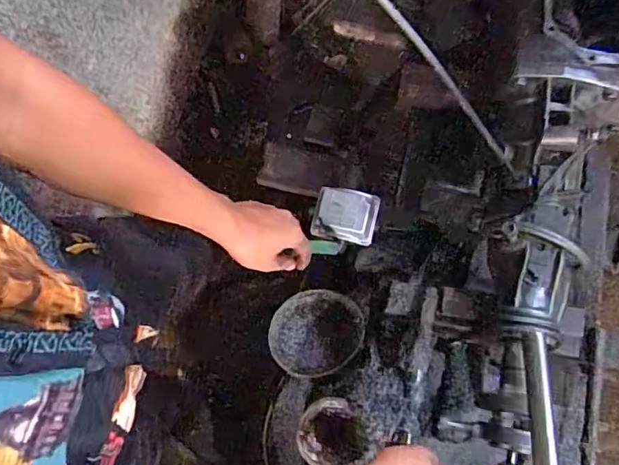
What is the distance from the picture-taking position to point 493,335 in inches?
22.74

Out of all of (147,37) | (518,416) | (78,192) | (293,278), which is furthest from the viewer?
(147,37)

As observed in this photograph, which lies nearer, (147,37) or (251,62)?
(147,37)

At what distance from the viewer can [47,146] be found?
1.209 feet

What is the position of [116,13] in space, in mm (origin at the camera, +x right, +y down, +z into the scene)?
(-379, -431, 1016)

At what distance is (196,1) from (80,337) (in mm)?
1288

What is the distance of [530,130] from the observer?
24.37 inches

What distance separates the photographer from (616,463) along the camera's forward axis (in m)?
1.226

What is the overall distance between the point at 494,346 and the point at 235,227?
0.311 meters

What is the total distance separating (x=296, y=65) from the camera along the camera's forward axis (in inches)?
58.21

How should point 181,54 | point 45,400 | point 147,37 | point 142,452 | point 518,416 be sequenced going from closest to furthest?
point 45,400
point 518,416
point 142,452
point 147,37
point 181,54

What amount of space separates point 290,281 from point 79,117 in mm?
399

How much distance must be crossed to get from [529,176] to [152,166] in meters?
0.422

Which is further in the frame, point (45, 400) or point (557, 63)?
point (557, 63)

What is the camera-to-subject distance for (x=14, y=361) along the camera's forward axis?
310 millimetres

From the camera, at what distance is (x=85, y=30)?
92.8 cm

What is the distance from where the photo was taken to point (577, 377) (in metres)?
0.673

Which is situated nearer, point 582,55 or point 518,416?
point 518,416

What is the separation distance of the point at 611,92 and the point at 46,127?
1.951ft

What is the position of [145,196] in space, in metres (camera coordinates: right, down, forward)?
(-0.142, -0.031, 0.448)

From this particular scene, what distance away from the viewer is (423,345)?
61.6cm

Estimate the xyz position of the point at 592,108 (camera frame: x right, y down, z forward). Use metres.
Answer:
(0.346, -0.151, 0.634)

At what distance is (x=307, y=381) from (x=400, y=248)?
217mm
